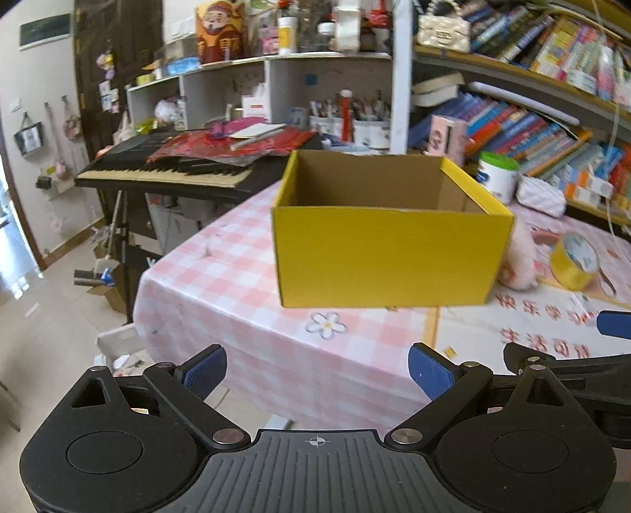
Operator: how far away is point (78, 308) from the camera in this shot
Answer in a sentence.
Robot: In camera coordinates, point (78, 308) has a depth of 52.9in.
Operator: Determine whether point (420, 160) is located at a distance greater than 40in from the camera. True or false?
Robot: False
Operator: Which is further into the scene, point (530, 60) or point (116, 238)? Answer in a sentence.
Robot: As for point (530, 60) and point (116, 238), the farther away is point (116, 238).
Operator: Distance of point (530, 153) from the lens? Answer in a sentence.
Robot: From the lens, point (530, 153) is about 24.6in away.
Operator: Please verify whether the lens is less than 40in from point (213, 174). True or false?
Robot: True
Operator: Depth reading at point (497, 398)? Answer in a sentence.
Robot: Measured from the camera, point (497, 398) is 3.1in away.
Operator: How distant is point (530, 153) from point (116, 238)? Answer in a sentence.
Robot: The distance from point (116, 238) to point (530, 153) is 62.9in.
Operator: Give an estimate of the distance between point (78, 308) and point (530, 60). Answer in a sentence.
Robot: Point (530, 60) lies at a distance from point (78, 308) of about 87.4in.
